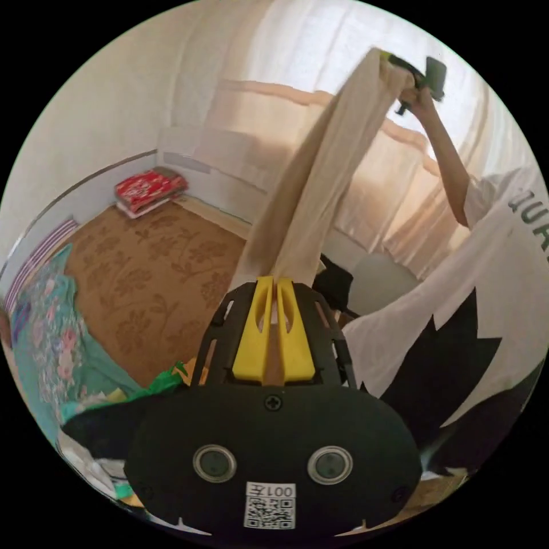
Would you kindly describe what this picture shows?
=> A fisheye view of a room shows a black and yellow gripper and a person in a white shirt holding up a long beige cloth, with a brown floral-patterned surface and a bright curtained window behind.
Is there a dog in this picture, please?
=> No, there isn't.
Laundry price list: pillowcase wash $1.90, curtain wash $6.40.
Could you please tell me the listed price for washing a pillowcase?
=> The listed price for washing a pillowcase is $1.90.
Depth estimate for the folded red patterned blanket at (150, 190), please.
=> 958mm.
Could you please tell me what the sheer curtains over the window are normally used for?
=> They are normally used to cover a window for privacy and to soften the incoming light.
